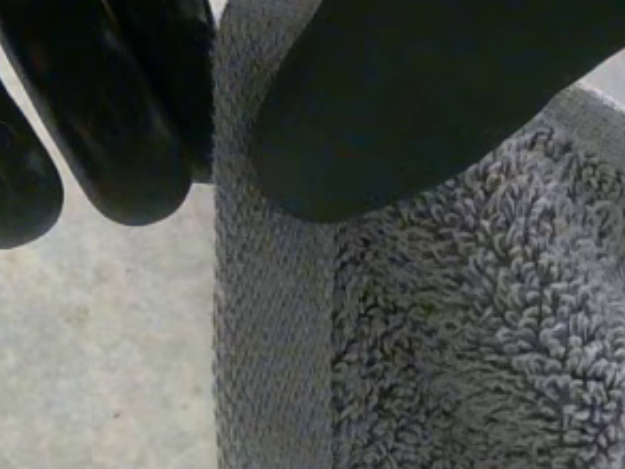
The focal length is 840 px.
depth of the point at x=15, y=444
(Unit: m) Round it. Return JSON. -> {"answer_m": 0.64}
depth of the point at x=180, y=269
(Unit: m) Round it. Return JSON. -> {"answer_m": 0.70}
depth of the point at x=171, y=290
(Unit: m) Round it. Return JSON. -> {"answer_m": 0.70}
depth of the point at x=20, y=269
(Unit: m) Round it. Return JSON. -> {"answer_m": 0.66}
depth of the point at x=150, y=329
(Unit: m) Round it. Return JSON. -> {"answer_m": 0.68}
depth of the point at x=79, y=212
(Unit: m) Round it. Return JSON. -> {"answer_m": 0.68}
